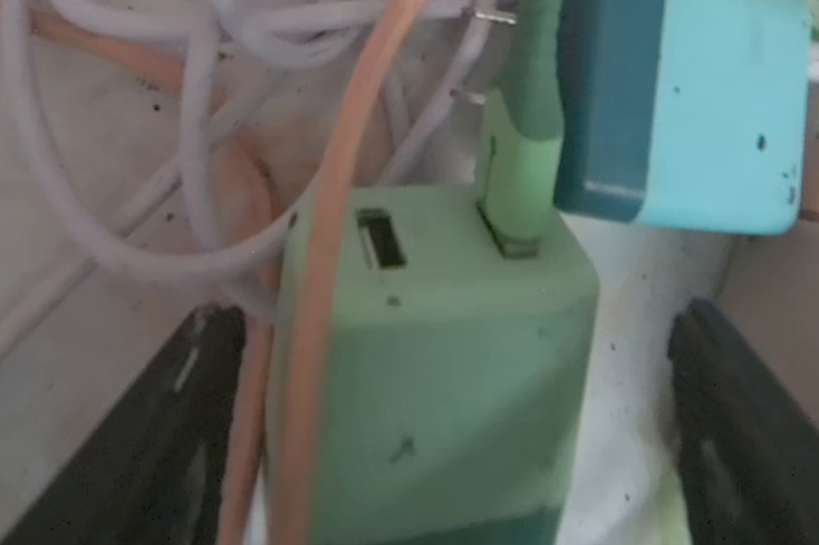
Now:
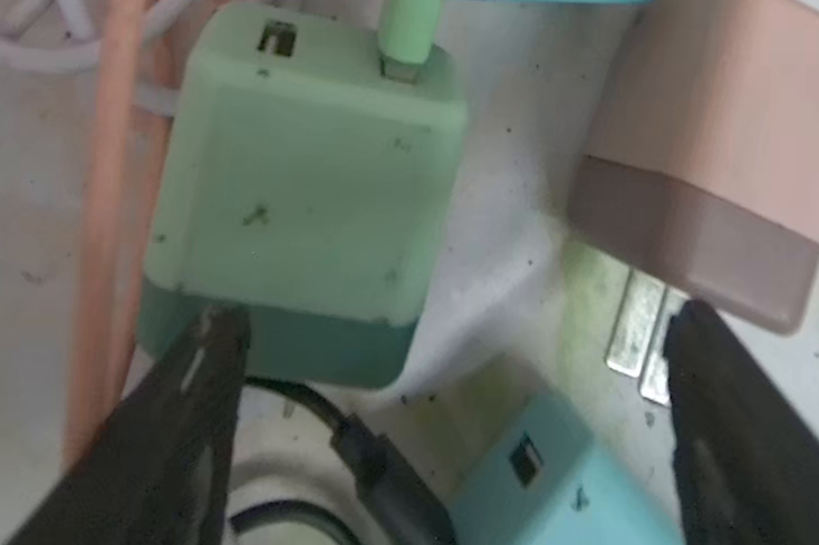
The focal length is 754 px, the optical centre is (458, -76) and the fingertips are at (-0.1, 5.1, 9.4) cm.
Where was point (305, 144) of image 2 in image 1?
[439, 371]
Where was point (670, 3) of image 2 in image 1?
[799, 238]
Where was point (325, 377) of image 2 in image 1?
out of view
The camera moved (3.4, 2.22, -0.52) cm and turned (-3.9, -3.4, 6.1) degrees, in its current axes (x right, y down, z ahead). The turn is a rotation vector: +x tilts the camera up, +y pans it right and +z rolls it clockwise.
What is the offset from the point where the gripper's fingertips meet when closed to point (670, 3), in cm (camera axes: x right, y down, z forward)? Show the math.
Match in image 1: (799, 238)
Lens distortion: small
With the camera's turn undone = (799, 238) rotated by (3.9, 3.4, -6.1) degrees = (875, 148)
Parallax in x = 875 - 670 = 205 px
Pixels from centre = 875 - 458 = 417 px
Depth = (focal length * move right - pixels from centre * move ahead) / parallax = (754 * 3.4 - 417 * (-0.52)) / 205 = (2563.6 - (-216.84)) / 205 = 2780.44 / 205 = 13.6 cm
Right of the camera = (x - centre x) * depth / focal length = (670 - 458) * 13.6 / 754 = 3.8 cm
Down from the camera = (y - centre y) * depth / focal length = (3 - (-76)) * 13.6 / 754 = 1.4 cm
From the fingertips = (right, down, depth) - fingertips = (3.8, 1.4, 13.6) - (-0.1, 5.1, 9.4) = (3.9, -3.7, 4.2) cm
Between the fingers? no
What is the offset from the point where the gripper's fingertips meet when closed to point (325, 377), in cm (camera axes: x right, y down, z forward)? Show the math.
Match in image 1: out of view, so can't triangulate
Estimated depth ≈ 10.6 cm
Right of the camera ≈ -1.9 cm
Down from the camera ≈ 6.0 cm
From the fingertips = (right, down, depth) - fingertips = (-1.9, 6.0, 10.6) - (-0.1, 5.1, 9.4) = (-1.8, 0.9, 1.2) cm
Between the fingers? maybe
